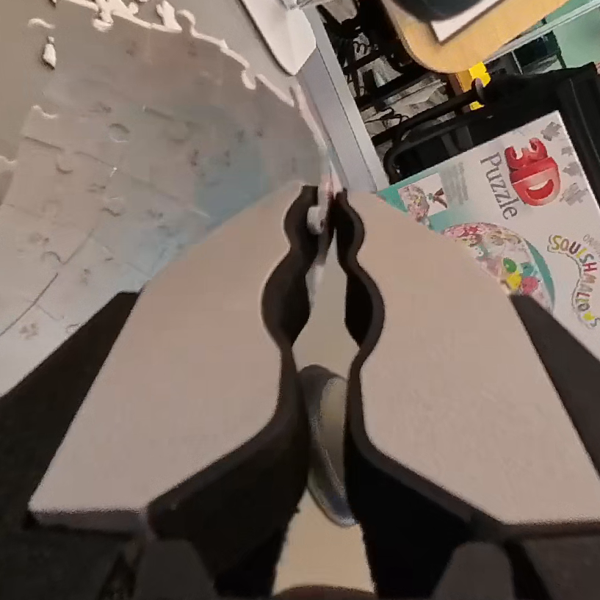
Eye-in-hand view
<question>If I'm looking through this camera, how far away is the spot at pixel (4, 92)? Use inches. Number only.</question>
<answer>8.8</answer>
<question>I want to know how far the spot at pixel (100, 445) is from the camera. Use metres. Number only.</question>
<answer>0.073</answer>
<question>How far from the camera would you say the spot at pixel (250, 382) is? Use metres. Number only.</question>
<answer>0.080</answer>
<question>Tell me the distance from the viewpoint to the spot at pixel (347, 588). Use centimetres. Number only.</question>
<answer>30.2</answer>
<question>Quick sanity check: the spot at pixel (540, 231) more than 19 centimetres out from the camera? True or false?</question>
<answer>True</answer>
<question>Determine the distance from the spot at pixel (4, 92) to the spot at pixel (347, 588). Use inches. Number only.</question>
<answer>10.5</answer>
